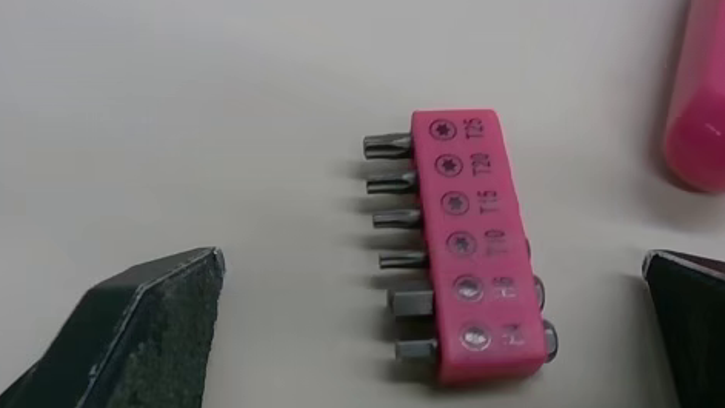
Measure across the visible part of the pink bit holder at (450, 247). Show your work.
Physical size ≈ 2.2 cm
Endpoints: (381, 260), (523, 234)
Size in the image = √((523 - 381)² + (260 - 234)²) = 144 px
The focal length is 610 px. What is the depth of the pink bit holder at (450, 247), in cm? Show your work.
Distance = focal length · physical size / size in the image = 610 · 2.2 / 144 = 9.3 cm
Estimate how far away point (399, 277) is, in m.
0.099
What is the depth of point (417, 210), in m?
0.097
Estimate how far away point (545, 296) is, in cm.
9.9
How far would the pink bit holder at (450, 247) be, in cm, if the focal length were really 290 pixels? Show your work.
Distance = focal length · physical size / size in the image = 290 · 2.2 / 144 = 4.4 cm
